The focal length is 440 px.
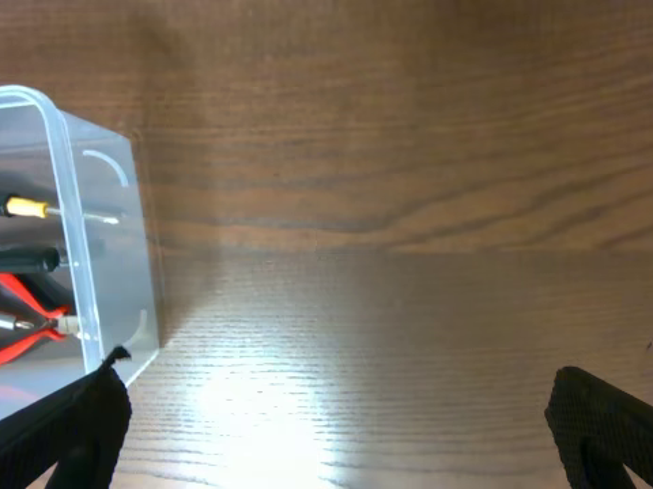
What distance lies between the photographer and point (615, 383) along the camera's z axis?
0.31 metres

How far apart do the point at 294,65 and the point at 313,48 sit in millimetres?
17

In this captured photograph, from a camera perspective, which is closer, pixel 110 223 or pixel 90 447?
pixel 90 447

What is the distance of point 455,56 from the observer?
0.29 metres

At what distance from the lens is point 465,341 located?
311mm

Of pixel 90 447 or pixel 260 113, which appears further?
pixel 260 113

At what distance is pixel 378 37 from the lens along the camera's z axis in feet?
0.97

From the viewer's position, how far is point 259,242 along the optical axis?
31.5cm

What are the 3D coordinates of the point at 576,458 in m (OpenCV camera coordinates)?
(0.049, 0.042, 0.085)

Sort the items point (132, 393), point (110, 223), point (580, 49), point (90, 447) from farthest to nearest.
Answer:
point (132, 393) → point (580, 49) → point (110, 223) → point (90, 447)

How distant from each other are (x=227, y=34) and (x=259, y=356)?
228mm

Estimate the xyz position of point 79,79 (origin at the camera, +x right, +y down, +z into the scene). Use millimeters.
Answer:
(-175, -117, 313)

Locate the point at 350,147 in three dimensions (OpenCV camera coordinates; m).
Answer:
(0.017, -0.067, 0.304)

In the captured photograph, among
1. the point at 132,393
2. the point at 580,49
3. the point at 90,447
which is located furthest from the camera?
the point at 132,393

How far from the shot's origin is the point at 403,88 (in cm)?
29.7

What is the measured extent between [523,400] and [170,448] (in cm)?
26.3

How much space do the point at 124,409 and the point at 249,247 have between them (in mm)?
223

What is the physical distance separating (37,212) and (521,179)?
1.075 feet

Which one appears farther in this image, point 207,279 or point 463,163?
point 207,279

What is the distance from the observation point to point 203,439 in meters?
0.33

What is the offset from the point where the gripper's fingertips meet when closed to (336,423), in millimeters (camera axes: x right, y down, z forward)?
(6, 97, 229)

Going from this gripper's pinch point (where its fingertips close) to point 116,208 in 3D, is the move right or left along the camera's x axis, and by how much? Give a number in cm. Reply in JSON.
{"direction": "left", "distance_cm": 13.2}

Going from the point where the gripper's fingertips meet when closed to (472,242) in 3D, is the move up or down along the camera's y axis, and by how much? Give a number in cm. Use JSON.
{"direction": "up", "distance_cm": 3.6}

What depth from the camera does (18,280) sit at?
0.32 metres

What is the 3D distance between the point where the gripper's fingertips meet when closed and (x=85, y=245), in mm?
184

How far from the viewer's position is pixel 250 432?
1.082 feet

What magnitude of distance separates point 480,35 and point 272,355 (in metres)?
0.26
